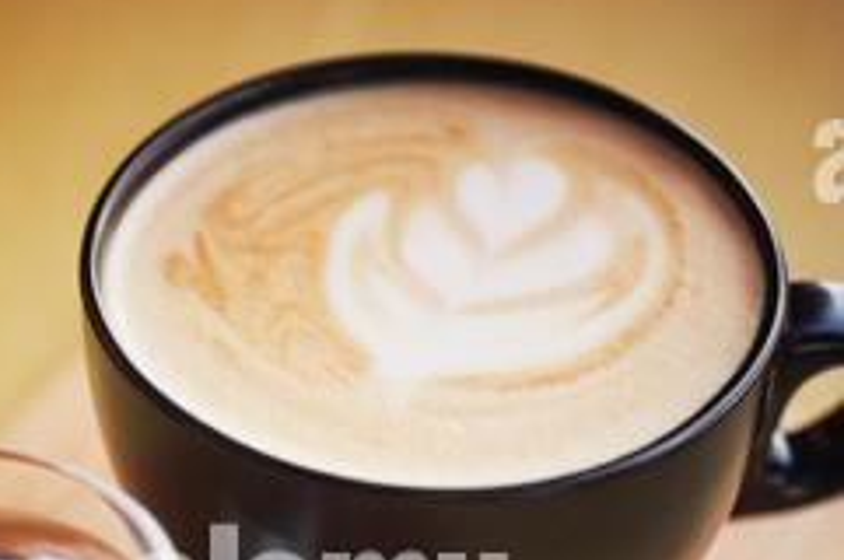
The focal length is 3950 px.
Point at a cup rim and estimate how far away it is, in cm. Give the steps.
Pixel: (429, 71)
Edge pixels: (99, 197), (786, 295)
Size in pixels = sqrt((786 - 99)^2 + (295 - 197)^2) = 694 px
True size ≈ 9.8 cm
Distance from the camera = focal length * true size / size in pixels = 3950 * 9.8 / 694 = 55.8 cm
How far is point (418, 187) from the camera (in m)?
0.558
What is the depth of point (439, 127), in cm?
56.7
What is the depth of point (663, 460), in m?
0.507
